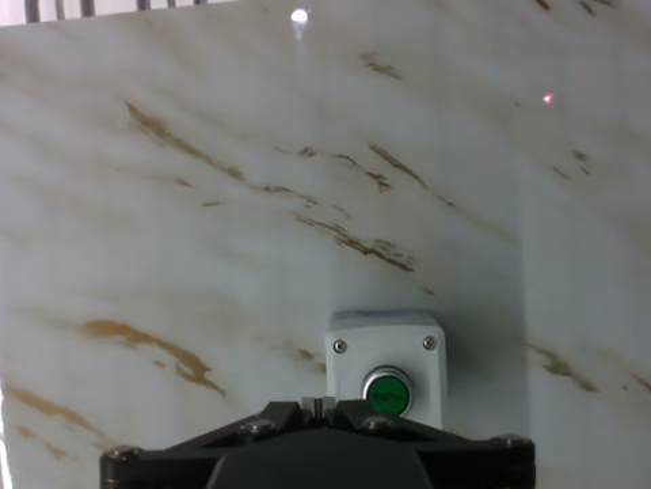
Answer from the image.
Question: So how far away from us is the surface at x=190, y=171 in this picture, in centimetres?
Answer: I'd estimate 42.0 cm.

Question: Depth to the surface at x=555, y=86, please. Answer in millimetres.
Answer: Looks like 406 mm.

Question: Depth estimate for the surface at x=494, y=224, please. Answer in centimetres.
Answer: Estimated at 41.2 cm.

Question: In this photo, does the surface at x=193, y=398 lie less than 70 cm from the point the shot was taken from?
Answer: Yes.

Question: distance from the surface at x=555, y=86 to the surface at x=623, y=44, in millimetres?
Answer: About 51 mm.

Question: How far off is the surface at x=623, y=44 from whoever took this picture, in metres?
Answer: 0.403 m.

